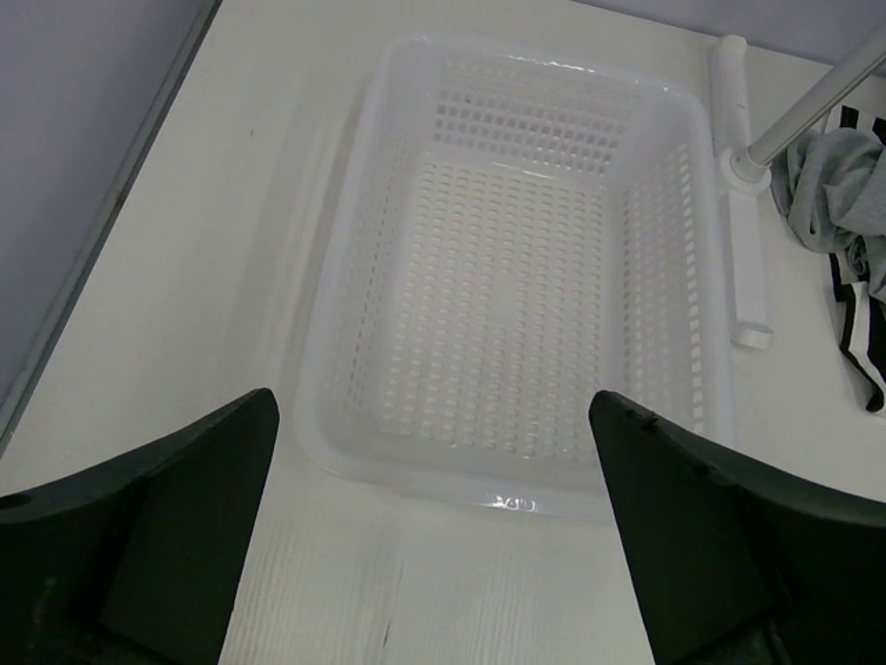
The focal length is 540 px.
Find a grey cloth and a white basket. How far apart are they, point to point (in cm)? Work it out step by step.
Grey cloth: at (828, 179), depth ≈ 51.2 cm
White basket: at (523, 263), depth ≈ 47.1 cm
Gap in the image plane ≈ 31.2 cm
Depth gap = 51.2 − 47.1 = 4.1 cm
Total distance = √(gap in the image plane² + depth gap²) = √(31.2² + 4.1²) = 31.5 cm
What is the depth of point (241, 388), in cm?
40.3
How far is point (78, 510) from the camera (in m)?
0.07
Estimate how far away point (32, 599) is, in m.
0.06
